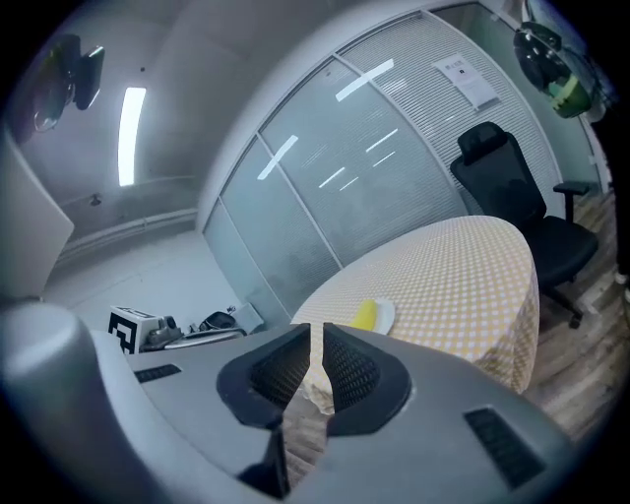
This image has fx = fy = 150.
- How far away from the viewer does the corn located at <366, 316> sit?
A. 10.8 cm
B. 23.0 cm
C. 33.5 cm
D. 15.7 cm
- C. 33.5 cm
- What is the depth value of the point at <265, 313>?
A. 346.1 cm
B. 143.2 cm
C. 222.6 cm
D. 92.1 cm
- C. 222.6 cm
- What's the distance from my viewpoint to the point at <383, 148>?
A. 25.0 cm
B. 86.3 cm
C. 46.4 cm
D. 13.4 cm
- B. 86.3 cm
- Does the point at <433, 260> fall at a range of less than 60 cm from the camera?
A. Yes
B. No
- A. Yes
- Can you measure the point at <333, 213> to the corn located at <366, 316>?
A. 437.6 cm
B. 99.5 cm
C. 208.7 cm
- B. 99.5 cm
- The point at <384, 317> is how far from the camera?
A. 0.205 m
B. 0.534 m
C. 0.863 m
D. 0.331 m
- D. 0.331 m
